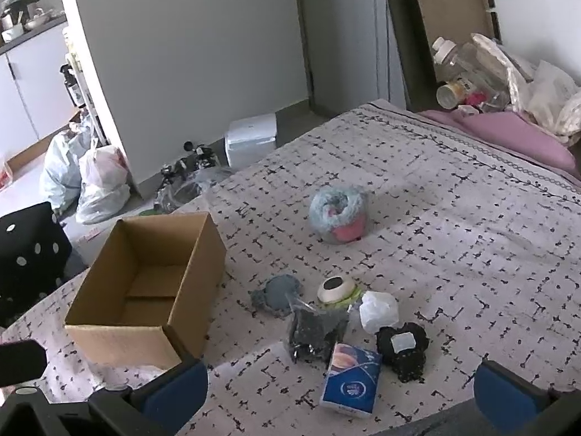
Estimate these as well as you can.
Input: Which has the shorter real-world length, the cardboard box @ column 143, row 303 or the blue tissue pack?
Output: blue tissue pack
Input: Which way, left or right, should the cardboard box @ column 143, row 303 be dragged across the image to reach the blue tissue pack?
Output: right
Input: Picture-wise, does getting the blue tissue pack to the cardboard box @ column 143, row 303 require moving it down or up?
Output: up
